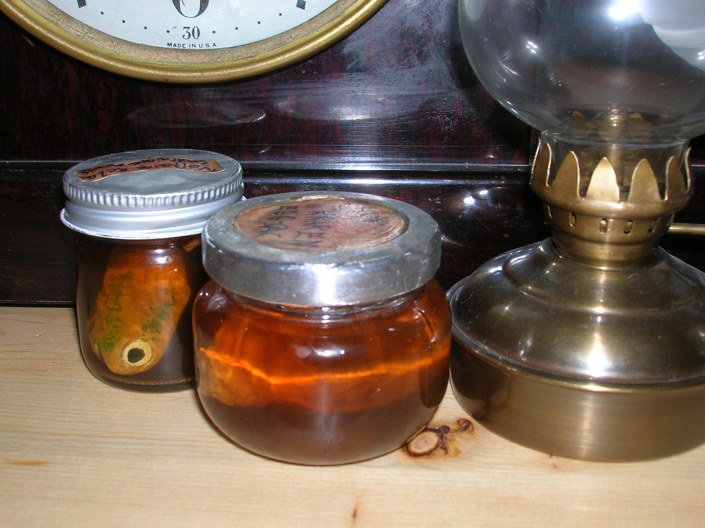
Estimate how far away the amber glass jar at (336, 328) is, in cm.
22.7
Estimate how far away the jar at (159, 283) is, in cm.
25.6
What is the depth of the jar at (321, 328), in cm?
22.7
